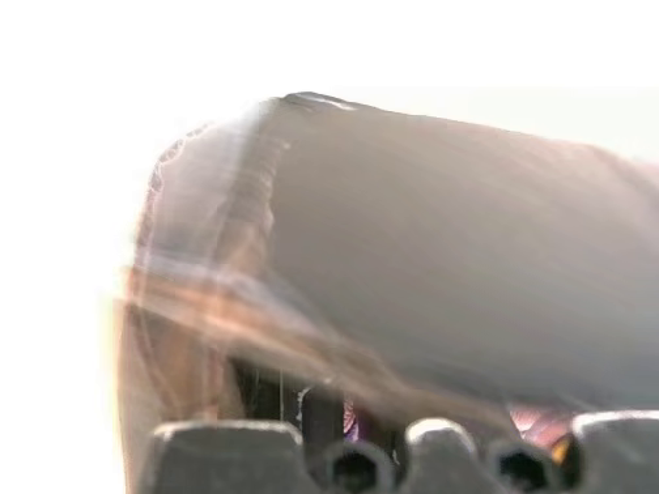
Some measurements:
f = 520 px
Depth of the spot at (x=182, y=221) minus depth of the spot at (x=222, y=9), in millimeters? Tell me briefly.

I'd say 32 millimetres.

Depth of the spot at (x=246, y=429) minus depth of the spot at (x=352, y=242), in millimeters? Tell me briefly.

I'd say -82 millimetres.

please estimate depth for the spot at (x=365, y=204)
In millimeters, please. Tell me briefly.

Roughly 148 millimetres.

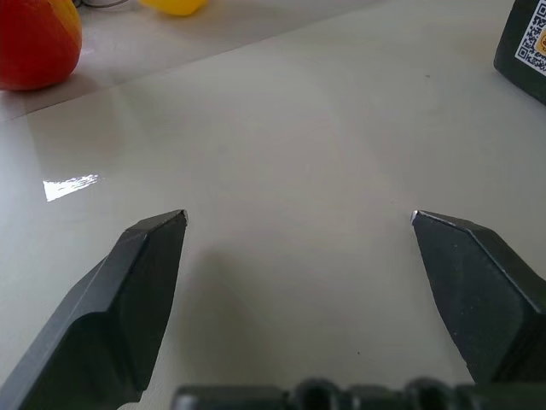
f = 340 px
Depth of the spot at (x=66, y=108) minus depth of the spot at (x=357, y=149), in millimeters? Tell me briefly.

I'd say 42 millimetres.

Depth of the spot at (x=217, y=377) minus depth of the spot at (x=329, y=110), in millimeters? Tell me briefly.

I'd say -68 millimetres.

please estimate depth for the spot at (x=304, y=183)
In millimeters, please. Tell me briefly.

Roughly 127 millimetres.

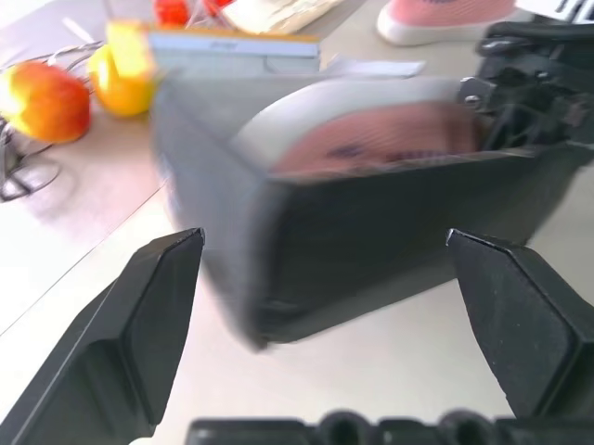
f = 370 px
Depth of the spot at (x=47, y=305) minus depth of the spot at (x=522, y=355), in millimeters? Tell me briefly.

I'd say 161 millimetres.

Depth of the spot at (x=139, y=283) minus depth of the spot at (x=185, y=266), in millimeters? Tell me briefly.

I'd say -21 millimetres.

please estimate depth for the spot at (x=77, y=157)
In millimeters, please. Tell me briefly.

Roughly 301 millimetres.

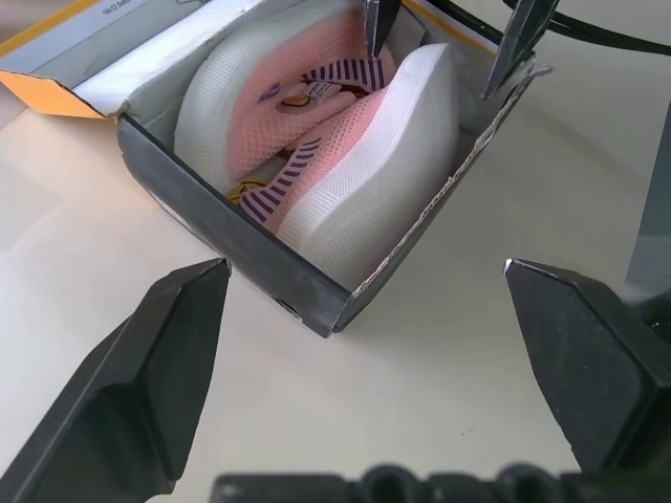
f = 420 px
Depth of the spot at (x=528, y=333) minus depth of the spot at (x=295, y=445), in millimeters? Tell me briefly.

I'd say -93 millimetres.

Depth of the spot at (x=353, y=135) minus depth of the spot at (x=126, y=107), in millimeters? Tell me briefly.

I'd say 26 millimetres.

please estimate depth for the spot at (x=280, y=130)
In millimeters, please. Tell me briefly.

Roughly 219 millimetres.

